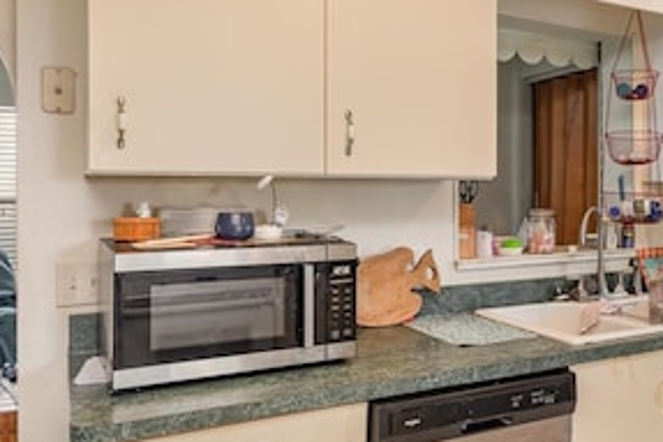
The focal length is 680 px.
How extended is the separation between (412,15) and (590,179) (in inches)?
47.8

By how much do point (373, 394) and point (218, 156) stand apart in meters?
0.71

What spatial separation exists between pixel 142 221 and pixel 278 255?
368 mm

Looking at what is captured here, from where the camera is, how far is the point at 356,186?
227 cm

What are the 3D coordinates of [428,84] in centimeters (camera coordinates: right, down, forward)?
(29, -41, 200)

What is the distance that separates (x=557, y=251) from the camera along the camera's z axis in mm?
2641

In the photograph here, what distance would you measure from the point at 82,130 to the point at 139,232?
39 centimetres

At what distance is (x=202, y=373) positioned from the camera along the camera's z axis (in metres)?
1.71

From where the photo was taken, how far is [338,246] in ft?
5.96

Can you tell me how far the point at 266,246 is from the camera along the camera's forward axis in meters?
1.77

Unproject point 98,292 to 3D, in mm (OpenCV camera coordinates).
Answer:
(-602, 182, 2038)

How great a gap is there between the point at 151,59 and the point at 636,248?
2.02m

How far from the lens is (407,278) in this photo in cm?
226

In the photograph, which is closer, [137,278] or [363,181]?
[137,278]

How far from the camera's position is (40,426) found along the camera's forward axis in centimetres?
206

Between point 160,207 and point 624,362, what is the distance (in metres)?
1.41

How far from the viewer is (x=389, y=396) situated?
1.68m

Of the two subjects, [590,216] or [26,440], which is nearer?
[26,440]

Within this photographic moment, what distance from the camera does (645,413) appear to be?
1996 millimetres

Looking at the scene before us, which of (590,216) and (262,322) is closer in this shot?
(262,322)

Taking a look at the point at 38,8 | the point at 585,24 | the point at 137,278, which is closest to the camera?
the point at 137,278

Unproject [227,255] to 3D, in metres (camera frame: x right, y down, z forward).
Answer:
(-0.23, 0.07, 1.71)

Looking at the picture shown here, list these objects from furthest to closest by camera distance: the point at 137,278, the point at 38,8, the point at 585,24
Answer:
the point at 585,24 → the point at 38,8 → the point at 137,278
